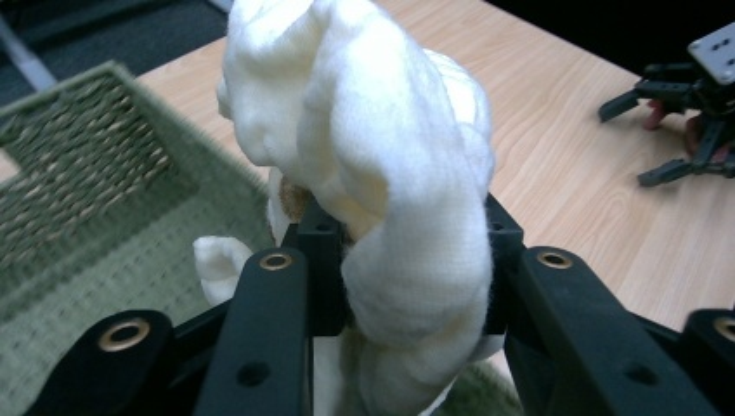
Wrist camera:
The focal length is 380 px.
Find which of the spot at pixel [378, 59] and the spot at pixel [11, 186] lies farther from the camera.
the spot at pixel [11, 186]
the depth at the spot at pixel [143, 68]? No need to be exact.
about 1380 mm
The spot at pixel [515, 54] is how far from the camera? No need to be exact.
about 514 mm
